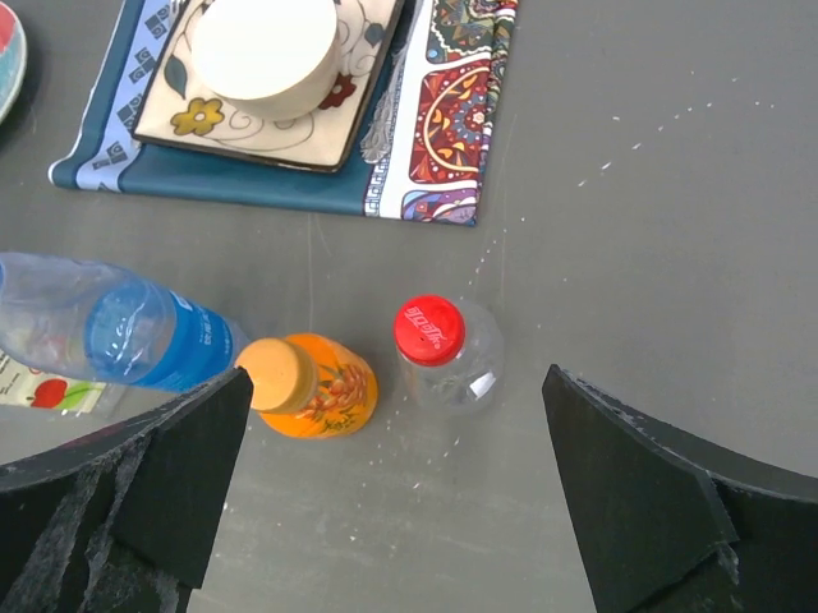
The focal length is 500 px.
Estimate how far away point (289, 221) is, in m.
0.42
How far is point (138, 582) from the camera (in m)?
0.09
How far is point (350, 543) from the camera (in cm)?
34.4
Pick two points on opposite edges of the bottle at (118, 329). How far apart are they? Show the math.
Real size ≈ 6.2 cm
Endpoints: (111, 382), (126, 271)
Apparent size = √((126 − 111)² + (382 − 271)²) = 112 px
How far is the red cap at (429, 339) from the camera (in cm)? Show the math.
Real size ≈ 3.0 cm
Endpoints: (429, 295), (429, 365)
Apparent size = 365 − 295 = 70 px
Distance from the camera = focal length × real size ÷ apparent size = 500 × 3.0 ÷ 70 = 21.4 cm
